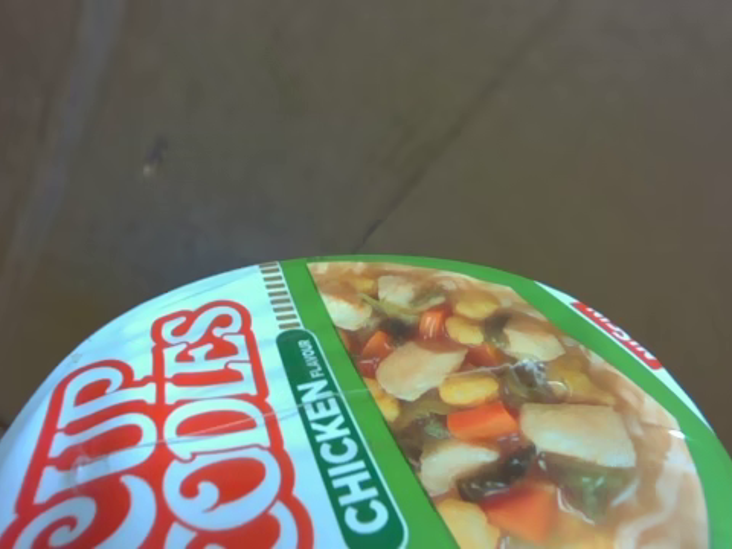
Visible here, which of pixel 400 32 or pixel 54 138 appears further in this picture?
pixel 54 138

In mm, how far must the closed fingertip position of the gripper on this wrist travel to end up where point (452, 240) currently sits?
149

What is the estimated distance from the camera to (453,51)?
0.182 metres

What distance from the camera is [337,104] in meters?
0.195

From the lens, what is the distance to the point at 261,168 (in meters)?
0.214

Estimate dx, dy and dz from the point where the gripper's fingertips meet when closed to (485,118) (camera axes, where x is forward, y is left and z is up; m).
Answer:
(0.100, -0.049, 0.096)

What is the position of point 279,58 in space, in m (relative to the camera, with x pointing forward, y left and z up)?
(0.187, 0.033, 0.082)

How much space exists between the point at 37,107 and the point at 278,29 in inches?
4.31

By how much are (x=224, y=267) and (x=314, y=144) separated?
3.17 inches

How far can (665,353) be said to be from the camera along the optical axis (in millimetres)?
260

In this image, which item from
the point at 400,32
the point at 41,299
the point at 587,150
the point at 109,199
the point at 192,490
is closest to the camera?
the point at 192,490

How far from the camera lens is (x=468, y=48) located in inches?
7.11

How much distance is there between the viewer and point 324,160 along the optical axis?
210 millimetres

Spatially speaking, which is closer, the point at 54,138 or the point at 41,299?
the point at 54,138

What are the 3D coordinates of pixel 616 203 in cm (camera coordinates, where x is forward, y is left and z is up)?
(21.2, -10.7, 3.0)

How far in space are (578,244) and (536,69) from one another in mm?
83

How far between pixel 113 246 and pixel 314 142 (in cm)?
11.7

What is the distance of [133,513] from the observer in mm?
65

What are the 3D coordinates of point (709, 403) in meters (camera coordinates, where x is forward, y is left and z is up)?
(0.280, -0.194, -0.073)

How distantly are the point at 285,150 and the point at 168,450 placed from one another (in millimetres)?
155

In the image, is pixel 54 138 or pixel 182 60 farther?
pixel 54 138

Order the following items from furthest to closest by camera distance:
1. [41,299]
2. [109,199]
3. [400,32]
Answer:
[41,299] > [109,199] > [400,32]

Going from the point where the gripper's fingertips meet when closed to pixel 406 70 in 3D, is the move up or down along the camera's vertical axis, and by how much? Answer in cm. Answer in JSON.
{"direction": "up", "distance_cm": 11.1}

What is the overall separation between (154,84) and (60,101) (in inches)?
1.68

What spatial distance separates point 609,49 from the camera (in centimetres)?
17.8

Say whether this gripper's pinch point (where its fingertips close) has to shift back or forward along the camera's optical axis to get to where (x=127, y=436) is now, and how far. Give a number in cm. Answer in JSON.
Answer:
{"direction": "back", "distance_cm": 1.9}

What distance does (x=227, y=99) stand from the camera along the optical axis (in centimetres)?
19.7
